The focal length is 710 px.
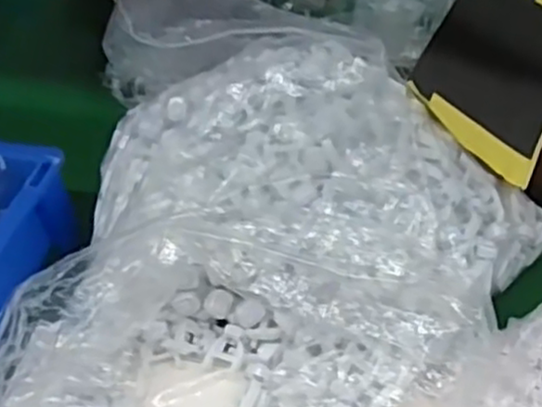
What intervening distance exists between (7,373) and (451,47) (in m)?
0.332

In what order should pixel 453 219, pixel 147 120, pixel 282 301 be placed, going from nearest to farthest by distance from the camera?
pixel 282 301 → pixel 453 219 → pixel 147 120

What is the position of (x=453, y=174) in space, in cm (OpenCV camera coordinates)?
(10.7, -1.6, 40.8)

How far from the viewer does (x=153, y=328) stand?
1.328ft

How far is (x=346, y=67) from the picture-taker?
16.42 inches

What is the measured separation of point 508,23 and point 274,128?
7.69 inches

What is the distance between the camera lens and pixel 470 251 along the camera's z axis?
39.1 centimetres

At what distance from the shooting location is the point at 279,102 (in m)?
0.437

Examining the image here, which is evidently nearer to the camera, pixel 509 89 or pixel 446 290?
pixel 446 290

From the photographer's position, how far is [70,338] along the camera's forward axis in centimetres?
37.0

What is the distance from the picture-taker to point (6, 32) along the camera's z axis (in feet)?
2.487

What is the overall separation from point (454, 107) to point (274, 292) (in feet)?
0.593

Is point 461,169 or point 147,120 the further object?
point 147,120

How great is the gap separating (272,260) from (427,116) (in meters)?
0.136

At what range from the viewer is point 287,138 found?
1.431 ft

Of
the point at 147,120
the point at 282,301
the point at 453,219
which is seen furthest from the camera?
the point at 147,120

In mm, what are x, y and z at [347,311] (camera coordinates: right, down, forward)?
(39, 55, 357)

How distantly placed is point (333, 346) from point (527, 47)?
25.8 centimetres

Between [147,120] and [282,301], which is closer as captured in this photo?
[282,301]

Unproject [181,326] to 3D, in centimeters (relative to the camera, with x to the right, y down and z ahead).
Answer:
(-5.1, 7.2, 41.6)

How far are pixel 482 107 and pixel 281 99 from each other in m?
0.131

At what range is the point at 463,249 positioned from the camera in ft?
1.276

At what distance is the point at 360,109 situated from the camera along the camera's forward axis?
42.3 cm
